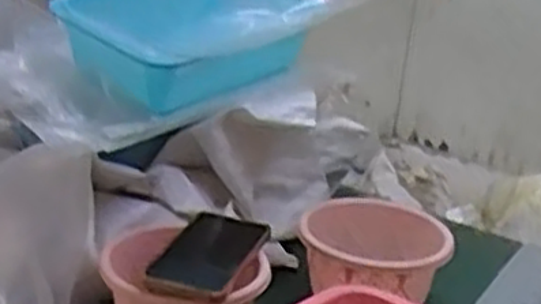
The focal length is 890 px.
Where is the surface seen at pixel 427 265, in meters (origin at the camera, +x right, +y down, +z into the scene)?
(0.142, 0.103, 0.823)

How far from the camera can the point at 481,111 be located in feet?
6.322

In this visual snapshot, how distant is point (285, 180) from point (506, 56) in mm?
1033

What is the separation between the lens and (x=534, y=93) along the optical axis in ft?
6.118

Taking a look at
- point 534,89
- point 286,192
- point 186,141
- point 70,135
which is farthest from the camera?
point 534,89

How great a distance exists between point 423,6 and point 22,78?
47.64 inches

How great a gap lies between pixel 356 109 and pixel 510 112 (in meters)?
0.328

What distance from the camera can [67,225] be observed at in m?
0.686

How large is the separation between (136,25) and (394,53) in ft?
3.497

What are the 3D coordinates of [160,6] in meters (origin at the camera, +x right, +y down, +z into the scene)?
(-0.123, -0.163, 0.993)

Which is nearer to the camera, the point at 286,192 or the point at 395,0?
the point at 286,192

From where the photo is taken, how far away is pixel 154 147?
2.854 feet

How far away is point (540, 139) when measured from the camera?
6.202ft

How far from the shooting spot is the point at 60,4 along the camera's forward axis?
2.874 ft

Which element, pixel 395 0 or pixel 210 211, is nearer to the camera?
pixel 210 211

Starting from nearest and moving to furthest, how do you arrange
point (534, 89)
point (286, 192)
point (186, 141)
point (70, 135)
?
1. point (70, 135)
2. point (186, 141)
3. point (286, 192)
4. point (534, 89)

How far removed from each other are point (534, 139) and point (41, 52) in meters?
1.267

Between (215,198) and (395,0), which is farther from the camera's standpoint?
(395,0)

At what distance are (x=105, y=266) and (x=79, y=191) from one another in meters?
0.078

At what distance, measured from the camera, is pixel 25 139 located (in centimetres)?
81.1

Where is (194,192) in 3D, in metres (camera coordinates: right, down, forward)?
(-0.077, 0.041, 0.903)

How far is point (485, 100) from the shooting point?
1.912 metres

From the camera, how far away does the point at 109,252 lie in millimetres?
792
